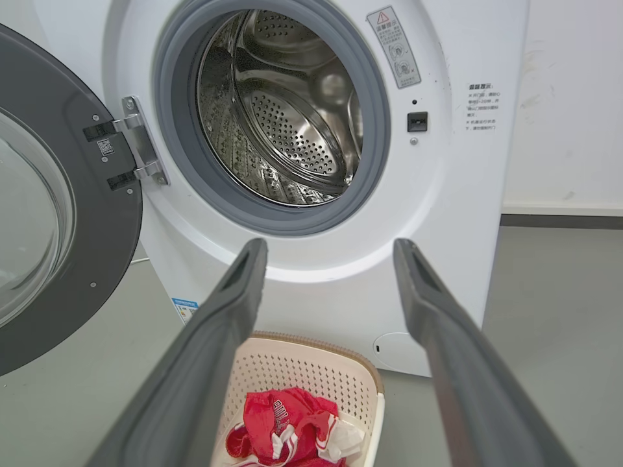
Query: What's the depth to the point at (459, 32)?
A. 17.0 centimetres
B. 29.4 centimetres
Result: B
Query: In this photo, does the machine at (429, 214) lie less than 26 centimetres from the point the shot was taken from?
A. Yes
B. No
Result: B
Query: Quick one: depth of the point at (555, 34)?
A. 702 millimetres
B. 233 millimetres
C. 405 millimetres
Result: A
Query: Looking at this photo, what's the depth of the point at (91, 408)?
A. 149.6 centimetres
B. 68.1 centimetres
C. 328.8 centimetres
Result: B
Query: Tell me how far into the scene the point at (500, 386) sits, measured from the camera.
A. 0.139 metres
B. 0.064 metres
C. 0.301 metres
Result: B
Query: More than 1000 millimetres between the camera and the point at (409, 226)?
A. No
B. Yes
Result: A
